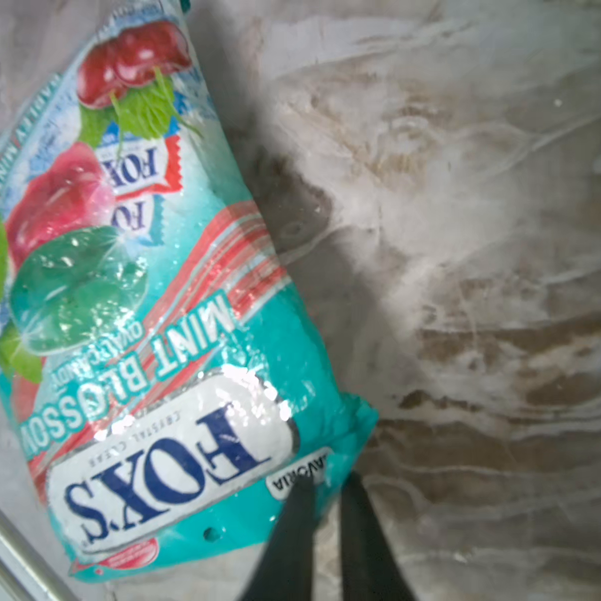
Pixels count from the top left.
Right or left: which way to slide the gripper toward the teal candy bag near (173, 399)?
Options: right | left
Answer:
left
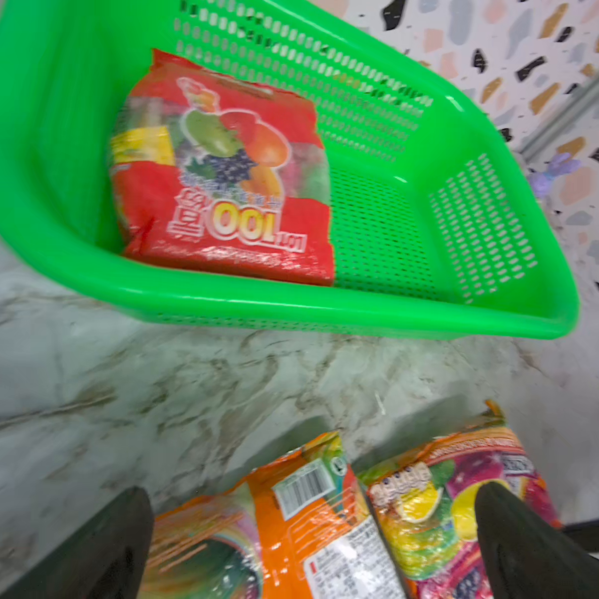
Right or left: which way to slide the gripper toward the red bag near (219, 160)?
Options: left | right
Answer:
left
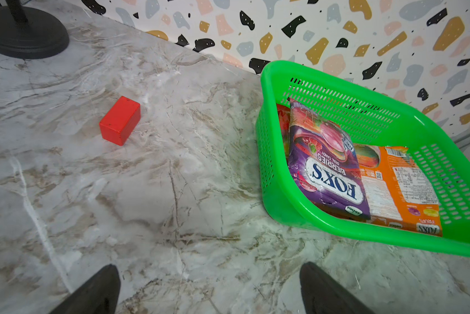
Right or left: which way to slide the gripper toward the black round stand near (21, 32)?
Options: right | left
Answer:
left
